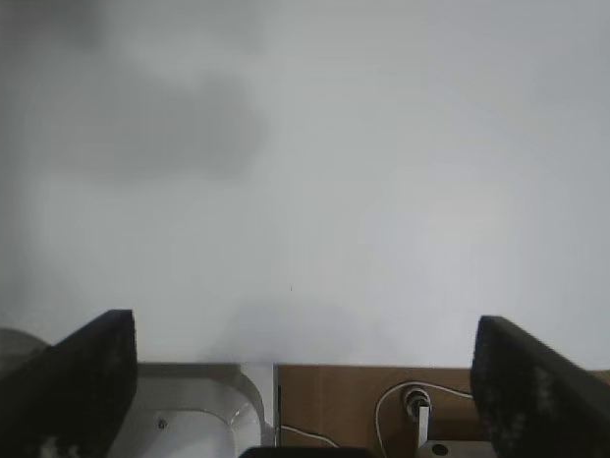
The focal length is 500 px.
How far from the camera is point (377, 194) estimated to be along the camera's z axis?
31.4 cm

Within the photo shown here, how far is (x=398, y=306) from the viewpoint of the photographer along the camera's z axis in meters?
0.32

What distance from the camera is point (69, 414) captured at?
9.1 centimetres

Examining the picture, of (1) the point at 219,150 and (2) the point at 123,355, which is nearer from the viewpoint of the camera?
(2) the point at 123,355

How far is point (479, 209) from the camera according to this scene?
31.6 centimetres

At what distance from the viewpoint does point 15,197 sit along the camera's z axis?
0.32m

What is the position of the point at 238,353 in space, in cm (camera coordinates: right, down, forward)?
(-4.3, 8.1, 33.0)

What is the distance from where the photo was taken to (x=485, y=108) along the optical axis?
0.31m

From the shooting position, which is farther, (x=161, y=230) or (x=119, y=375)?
(x=161, y=230)

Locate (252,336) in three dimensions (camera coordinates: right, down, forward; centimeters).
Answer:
(-3.4, 6.9, 32.7)

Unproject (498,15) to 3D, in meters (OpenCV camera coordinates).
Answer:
(0.114, -0.127, 0.298)

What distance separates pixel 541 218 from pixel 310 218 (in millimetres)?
144

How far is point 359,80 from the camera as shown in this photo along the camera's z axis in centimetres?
30.4

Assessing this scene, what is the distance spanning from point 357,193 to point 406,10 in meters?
0.11

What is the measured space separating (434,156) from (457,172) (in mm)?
17

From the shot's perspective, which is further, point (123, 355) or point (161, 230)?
point (161, 230)

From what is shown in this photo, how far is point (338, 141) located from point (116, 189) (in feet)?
0.46

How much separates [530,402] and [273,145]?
237 millimetres

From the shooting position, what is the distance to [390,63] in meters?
0.30

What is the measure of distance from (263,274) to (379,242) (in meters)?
0.08

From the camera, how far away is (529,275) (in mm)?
321
